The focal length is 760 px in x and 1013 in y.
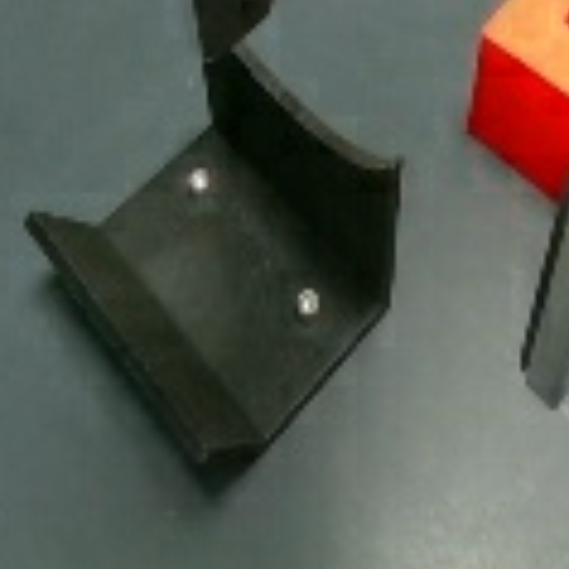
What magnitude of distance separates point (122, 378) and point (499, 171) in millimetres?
198

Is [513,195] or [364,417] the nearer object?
[364,417]

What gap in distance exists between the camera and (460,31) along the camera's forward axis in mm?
422

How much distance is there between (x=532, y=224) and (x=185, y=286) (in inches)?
6.60

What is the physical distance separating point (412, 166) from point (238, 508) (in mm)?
159

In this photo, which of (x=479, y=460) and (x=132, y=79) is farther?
(x=132, y=79)

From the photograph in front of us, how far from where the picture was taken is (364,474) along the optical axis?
0.31m

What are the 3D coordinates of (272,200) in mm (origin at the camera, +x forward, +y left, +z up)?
(367, 5, 30)

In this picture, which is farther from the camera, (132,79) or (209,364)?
(132,79)

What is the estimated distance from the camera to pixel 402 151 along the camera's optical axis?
385 millimetres

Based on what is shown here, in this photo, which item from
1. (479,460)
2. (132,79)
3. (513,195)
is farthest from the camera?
(132,79)

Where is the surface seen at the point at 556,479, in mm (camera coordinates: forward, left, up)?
(302, -113, -61)

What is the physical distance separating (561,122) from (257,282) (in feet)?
0.49

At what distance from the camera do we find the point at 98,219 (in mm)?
376

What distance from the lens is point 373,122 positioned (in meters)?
0.40

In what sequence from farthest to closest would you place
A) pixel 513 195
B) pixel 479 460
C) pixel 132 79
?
pixel 132 79 > pixel 513 195 > pixel 479 460

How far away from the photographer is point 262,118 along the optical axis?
34.1cm

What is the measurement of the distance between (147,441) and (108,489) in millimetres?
21

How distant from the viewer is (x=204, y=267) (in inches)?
13.85

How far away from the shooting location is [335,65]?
16.34 inches

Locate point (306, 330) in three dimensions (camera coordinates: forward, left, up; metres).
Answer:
(0.334, -0.010, -0.015)

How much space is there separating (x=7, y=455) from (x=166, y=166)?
0.13 metres

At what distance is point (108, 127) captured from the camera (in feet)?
1.32
